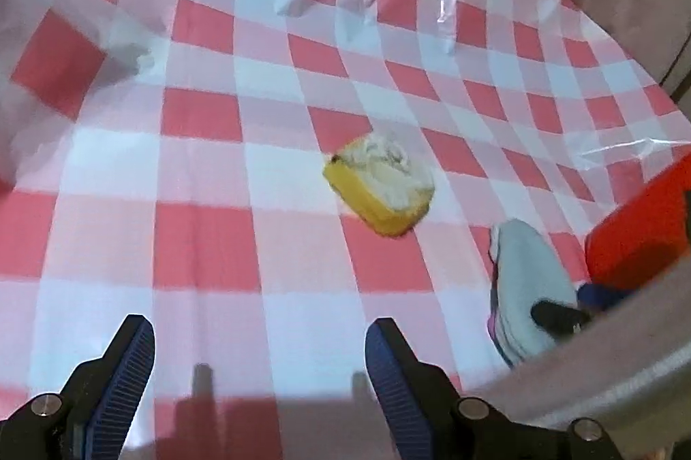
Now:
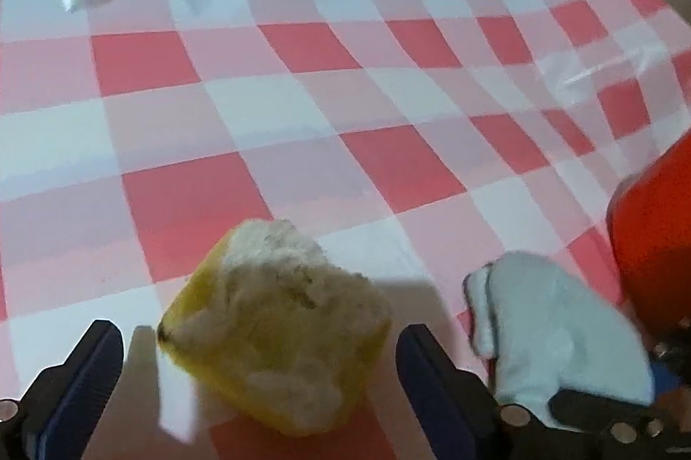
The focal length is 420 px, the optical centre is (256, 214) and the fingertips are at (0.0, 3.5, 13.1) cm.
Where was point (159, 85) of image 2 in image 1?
[326, 72]
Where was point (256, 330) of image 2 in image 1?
[375, 169]
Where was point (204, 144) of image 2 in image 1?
[350, 107]
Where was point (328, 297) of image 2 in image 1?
[412, 170]
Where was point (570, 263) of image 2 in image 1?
[549, 242]
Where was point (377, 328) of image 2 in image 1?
[429, 186]
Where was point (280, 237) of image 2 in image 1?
[392, 139]
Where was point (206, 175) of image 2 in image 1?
[350, 122]
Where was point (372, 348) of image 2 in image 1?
[428, 196]
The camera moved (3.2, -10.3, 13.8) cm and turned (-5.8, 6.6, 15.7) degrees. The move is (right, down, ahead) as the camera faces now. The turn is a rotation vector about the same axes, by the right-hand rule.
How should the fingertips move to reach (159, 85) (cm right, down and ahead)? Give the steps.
Same point in image 1: (326, 72)
Lens distortion: too large to triangulate
Estimated depth ≈ 21.1 cm
Right of the camera ≈ -5.1 cm
Down from the camera ≈ -6.9 cm
Offset = (right, down, depth) - fingertips = (-5.1, -6.9, 21.1) - (0.0, 3.5, 13.1) = (-5.1, -10.4, 8.0) cm
Would the fingertips close on that exact spot? no
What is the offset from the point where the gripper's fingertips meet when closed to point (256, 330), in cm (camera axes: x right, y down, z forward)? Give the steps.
Same point in image 1: (375, 169)
Lens distortion: small
With the camera's turn undone = (375, 169) rotated by (5.8, -6.6, -15.7) degrees = (304, 103)
Shift in y = 103 - 330 = -227 px
Pixels from centre = 103 - 214 = -111 px
Depth = (focal length · move down - pixels from centre · move ahead) / shift = (420 · (-10.3) - (-111) · 13.8) / (-227) = (-4326 - (-1531.8)) / (-227) = -2794.2 / (-227) = 12.3 cm
Right of the camera = (x - centre x) · depth / focal length = (256 - 256) · 12.3 / 420 = 0.0 cm
Down from the camera = (y - centre y) · depth / focal length = (330 - 214) · 12.3 / 420 = 3.4 cm
Offset = (right, down, depth) - fingertips = (0.0, 3.4, 12.3) - (0.0, 3.5, 13.1) = (0.0, -0.1, -0.8) cm
Would the fingertips close on that exact spot? yes
